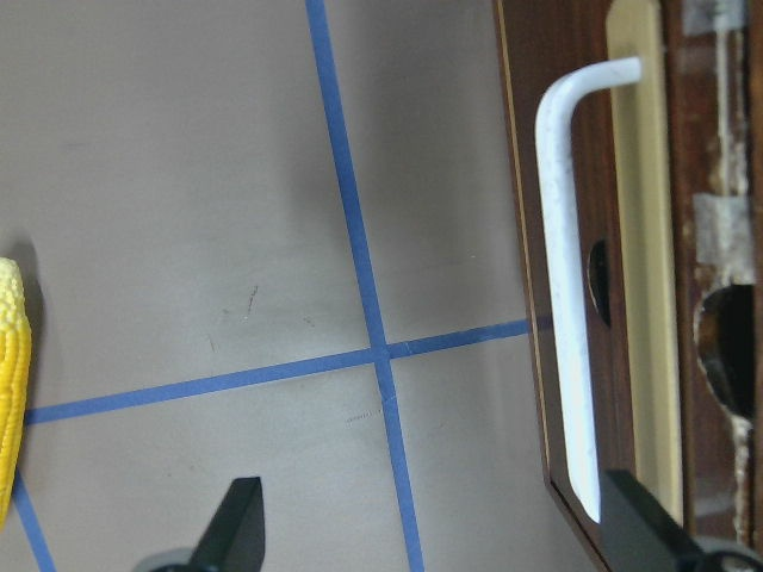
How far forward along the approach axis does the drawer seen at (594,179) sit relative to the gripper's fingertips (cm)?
approximately 5.9 cm

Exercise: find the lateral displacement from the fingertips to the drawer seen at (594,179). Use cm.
6.6 cm to the right

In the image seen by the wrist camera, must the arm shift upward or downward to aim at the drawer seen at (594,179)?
up

